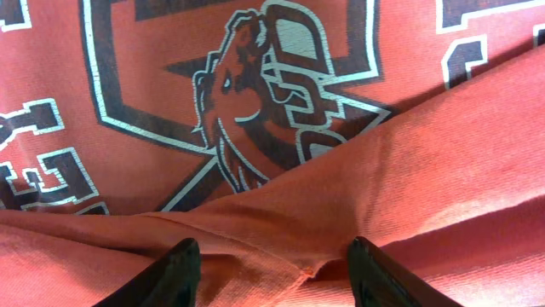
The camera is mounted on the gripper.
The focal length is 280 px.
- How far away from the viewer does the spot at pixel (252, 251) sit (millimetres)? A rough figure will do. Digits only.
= 100
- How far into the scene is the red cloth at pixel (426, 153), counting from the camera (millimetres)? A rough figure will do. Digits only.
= 95
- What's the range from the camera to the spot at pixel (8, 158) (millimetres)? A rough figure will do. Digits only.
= 107
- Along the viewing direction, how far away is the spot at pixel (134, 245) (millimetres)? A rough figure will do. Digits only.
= 105
